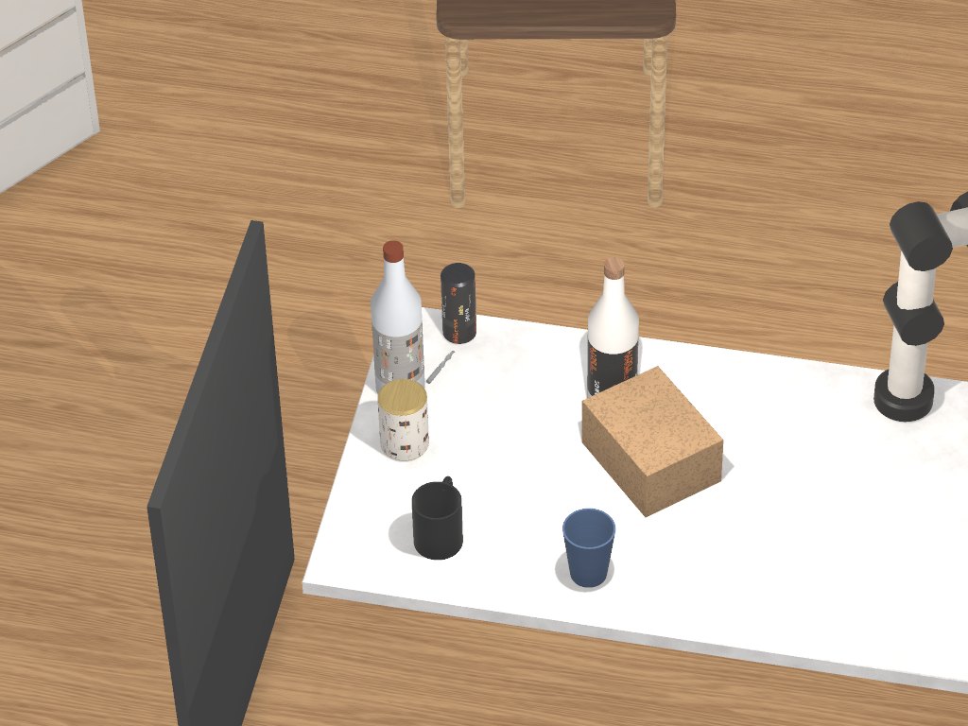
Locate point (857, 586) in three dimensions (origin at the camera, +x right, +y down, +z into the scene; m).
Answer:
(0.543, 0.325, 4.699)

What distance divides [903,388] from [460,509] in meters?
0.713

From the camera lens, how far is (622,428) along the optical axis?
4790 mm

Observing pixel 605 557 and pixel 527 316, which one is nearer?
pixel 605 557

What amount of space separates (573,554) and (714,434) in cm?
30.0

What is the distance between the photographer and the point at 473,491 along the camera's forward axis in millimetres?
4837

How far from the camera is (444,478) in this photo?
15.581ft

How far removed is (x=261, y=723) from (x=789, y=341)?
4.186 feet

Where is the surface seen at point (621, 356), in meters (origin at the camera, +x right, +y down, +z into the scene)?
(0.205, -0.009, 4.825)

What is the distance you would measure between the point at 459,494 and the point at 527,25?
1452mm

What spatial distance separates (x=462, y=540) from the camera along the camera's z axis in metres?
4.762

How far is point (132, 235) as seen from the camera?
6209mm

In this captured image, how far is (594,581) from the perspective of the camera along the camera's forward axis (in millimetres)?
4696

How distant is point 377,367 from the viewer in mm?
4924

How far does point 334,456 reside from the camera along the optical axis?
581.5 cm

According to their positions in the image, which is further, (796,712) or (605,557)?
(796,712)

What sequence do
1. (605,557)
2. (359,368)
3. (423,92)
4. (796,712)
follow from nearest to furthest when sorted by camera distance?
(605,557), (796,712), (359,368), (423,92)

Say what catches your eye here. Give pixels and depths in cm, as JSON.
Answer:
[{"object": "can", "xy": [403, 419], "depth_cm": 480.7}]
